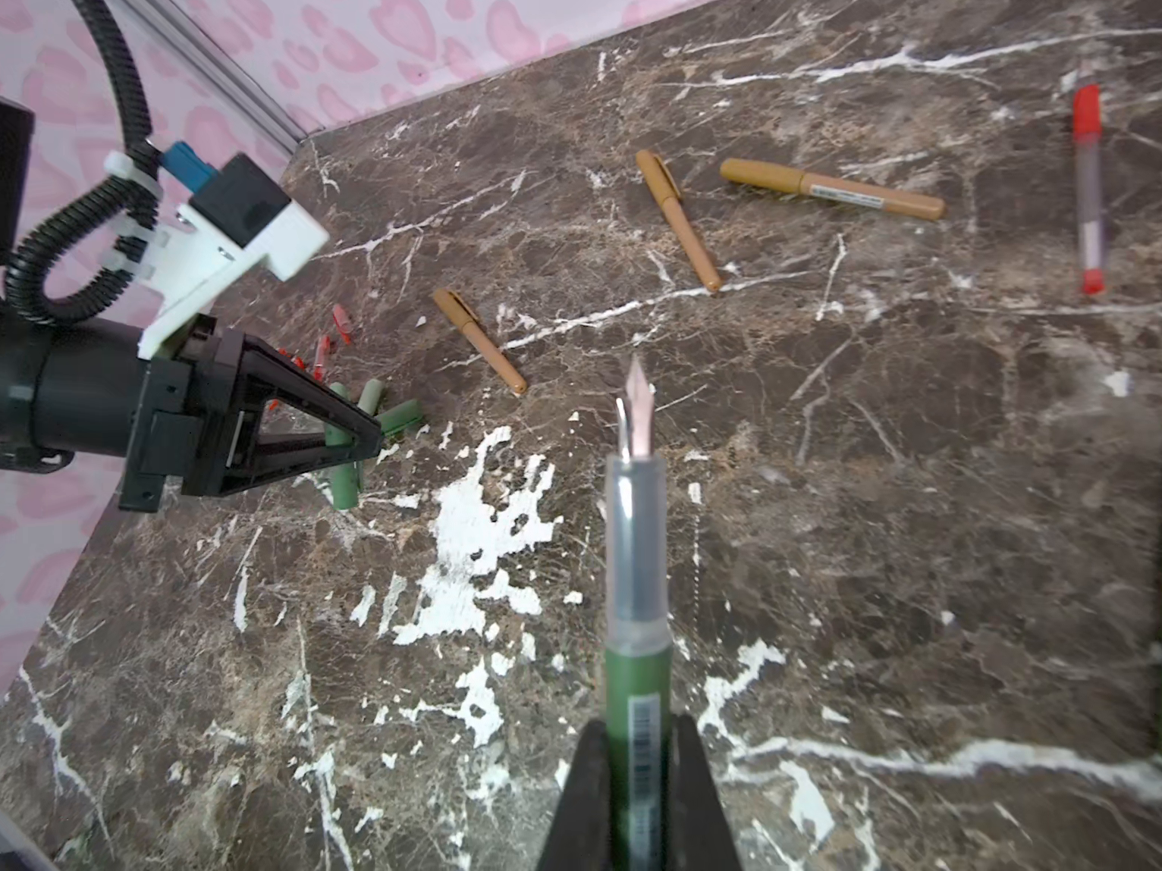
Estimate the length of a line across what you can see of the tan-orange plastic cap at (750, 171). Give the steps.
Real size ≈ 5.4 cm
Edge pixels: (721, 165), (800, 182)
Apparent size = √((800 − 721)² + (182 − 165)²) = 81 px
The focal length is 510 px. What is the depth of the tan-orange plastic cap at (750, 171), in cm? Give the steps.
Depth = focal length × real size / apparent size = 510 × 5.4 / 81 = 34.0 cm
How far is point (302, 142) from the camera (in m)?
0.69
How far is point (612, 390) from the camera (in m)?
0.32
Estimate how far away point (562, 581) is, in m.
0.29
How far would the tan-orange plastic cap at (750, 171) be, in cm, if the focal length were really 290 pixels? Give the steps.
Depth = focal length × real size / apparent size = 290 × 5.4 / 81 = 19.3 cm
